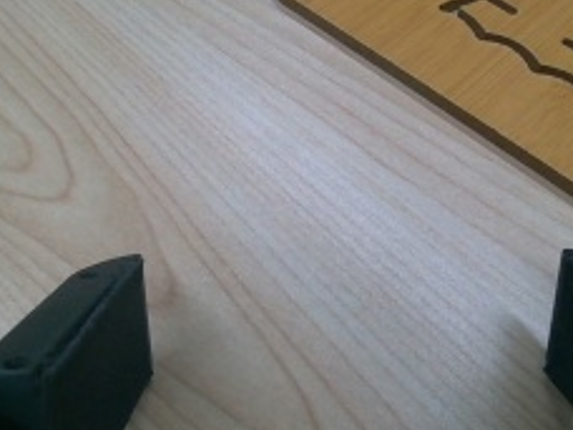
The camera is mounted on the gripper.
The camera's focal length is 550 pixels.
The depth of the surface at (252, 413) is 3.8 inches.
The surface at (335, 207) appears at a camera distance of 4.7 inches.
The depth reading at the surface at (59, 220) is 4.8 inches.
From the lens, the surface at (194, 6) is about 6.1 inches away.
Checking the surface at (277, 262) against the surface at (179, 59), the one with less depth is the surface at (277, 262).
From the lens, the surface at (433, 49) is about 5.5 inches away.
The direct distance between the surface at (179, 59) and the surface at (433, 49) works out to 2.6 inches.
